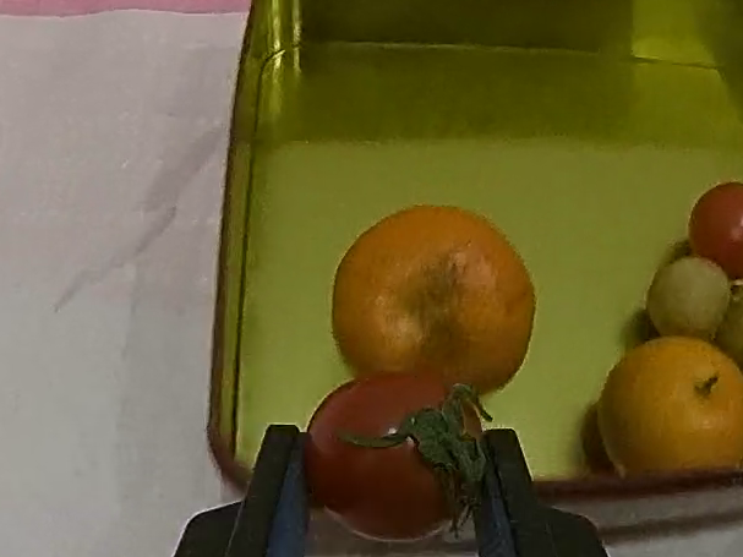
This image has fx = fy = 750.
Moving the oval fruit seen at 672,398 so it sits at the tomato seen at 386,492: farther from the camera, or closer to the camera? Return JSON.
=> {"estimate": "closer"}
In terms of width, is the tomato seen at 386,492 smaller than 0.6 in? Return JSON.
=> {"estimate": false}
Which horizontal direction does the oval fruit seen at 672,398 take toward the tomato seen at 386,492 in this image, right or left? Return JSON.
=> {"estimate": "left"}
